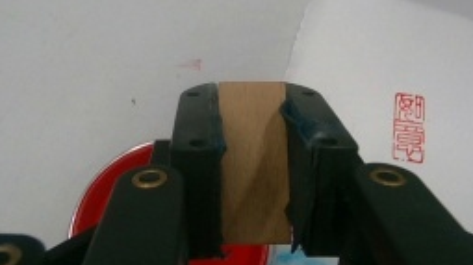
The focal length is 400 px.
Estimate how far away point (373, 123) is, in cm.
17.8
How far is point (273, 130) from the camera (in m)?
0.099
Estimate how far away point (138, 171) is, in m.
0.080
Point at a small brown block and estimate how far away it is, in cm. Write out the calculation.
Location: (255, 167)
Edge pixels: (251, 83), (256, 242)
Apparent span = sqrt((256 - 251)^2 + (242 - 83)^2) = 159 px
Physical span ≈ 4.0 cm
Distance = focal length * physical span / apparent span = 400 * 4.0 / 159 = 10.1 cm
